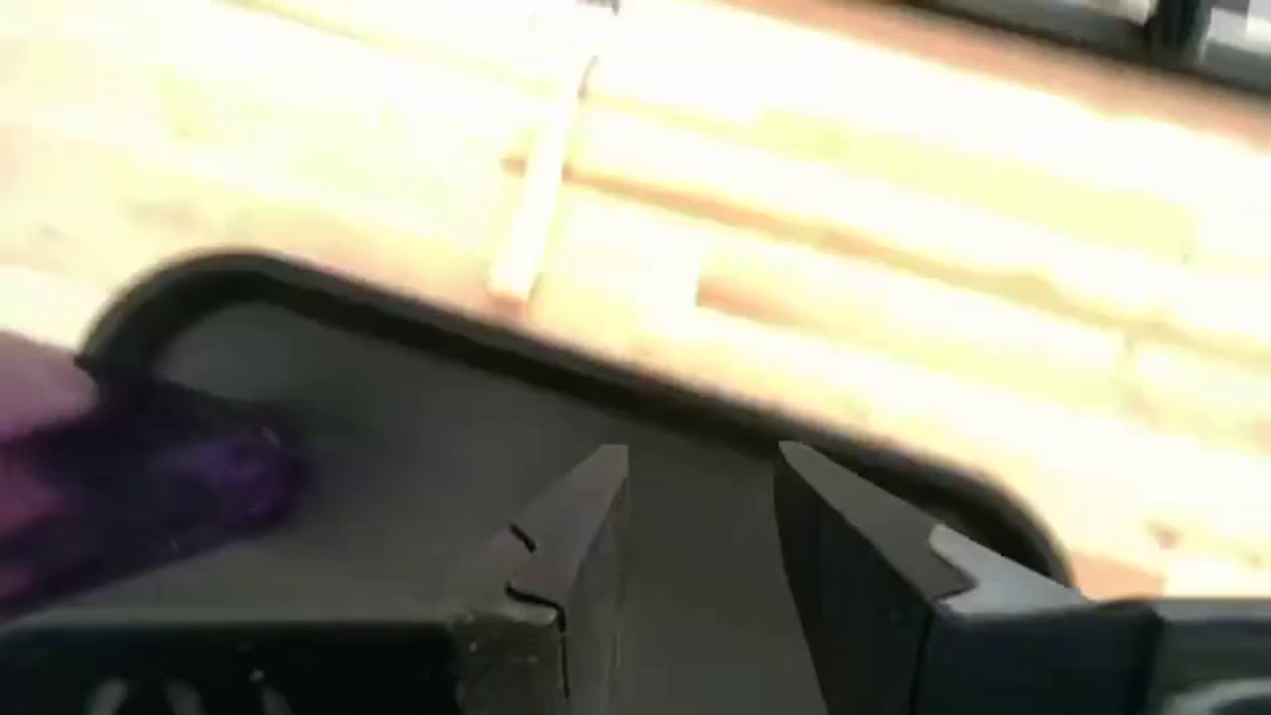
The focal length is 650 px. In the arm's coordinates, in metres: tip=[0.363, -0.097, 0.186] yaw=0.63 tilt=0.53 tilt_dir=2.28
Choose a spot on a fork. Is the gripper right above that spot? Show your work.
Fork: at (547, 189)
Where the gripper would land: (688, 465)
Offset right in the image ≈ -0.070 m
Offset up in the image ≈ 0.135 m
Image right, in the arm's axes = (cos(yaw), sin(yaw)) = (cos(0.63), sin(0.63)) = (0.808, 0.589)
Image up, in the arm's axes = (-sin(yaw), cos(yaw)) = (-0.589, 0.808)
Move = offset right × image right + offset up × image up = -0.070 × (0.808, 0.589) + 0.135 × (-0.589, 0.808) = (-0.136, 0.068) m
Target = tip + move = (0.363, -0.097) + (-0.136, 0.068) = (0.227, -0.029) m
Length of the move = √((-0.136)² + 0.068²) = 0.152 m
Lined up (within 0.02 m)? 0.152 ≥ 0.02, so no
